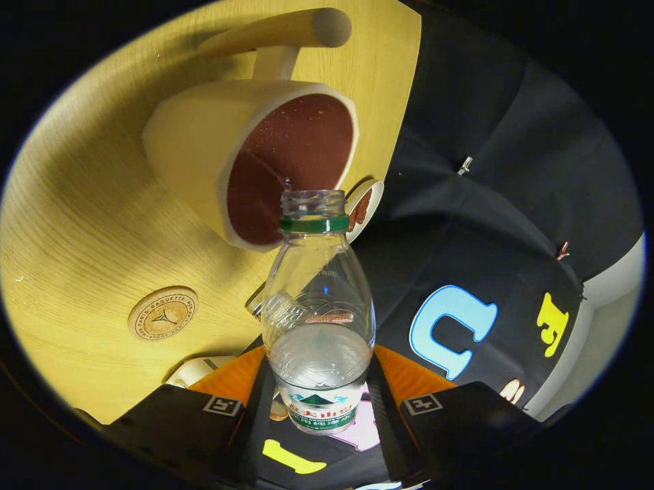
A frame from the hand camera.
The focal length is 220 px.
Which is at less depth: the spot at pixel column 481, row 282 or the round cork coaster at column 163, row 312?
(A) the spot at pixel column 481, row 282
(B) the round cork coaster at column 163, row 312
B

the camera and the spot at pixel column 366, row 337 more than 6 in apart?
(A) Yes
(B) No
B

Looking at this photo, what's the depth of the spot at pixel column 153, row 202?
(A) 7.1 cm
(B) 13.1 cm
B

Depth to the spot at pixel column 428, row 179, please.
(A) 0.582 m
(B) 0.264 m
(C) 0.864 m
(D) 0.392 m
C

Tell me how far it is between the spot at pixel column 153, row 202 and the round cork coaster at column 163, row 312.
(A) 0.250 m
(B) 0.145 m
B

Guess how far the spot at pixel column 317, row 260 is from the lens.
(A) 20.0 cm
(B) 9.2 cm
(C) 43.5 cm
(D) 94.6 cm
B

